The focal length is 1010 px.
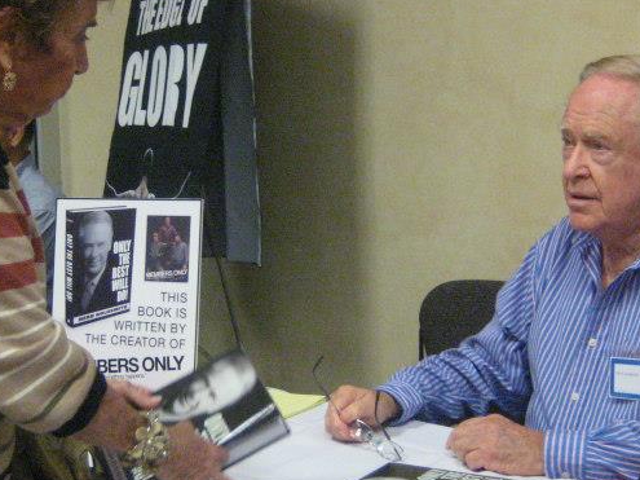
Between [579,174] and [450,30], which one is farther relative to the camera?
[450,30]

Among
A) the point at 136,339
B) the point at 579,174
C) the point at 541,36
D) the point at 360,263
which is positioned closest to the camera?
the point at 579,174

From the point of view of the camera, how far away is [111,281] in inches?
91.2

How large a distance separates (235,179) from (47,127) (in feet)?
5.52

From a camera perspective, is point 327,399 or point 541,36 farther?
point 541,36

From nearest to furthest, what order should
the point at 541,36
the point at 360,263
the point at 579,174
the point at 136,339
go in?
the point at 579,174 → the point at 136,339 → the point at 541,36 → the point at 360,263

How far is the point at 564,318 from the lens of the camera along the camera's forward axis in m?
1.98

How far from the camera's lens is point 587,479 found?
1608 mm

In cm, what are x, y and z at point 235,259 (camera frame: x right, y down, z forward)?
(-27, 6, 322)

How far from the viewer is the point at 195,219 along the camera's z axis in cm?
228

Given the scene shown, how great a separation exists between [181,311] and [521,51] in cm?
132

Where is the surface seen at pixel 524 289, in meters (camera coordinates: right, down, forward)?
(0.43, 0.10, 2.15)

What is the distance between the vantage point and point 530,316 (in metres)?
2.14

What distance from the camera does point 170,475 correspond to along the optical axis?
133 cm

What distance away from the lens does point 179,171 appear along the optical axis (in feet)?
10.5

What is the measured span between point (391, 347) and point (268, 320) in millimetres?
602

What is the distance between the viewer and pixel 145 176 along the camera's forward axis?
3311 mm

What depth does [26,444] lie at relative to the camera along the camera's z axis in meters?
1.37

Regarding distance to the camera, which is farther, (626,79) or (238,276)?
(238,276)

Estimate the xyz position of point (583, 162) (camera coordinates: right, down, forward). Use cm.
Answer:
(50, -15, 193)

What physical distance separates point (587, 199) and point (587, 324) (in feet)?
0.77

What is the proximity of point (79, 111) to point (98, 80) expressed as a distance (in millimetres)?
197

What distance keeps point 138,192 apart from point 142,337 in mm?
962
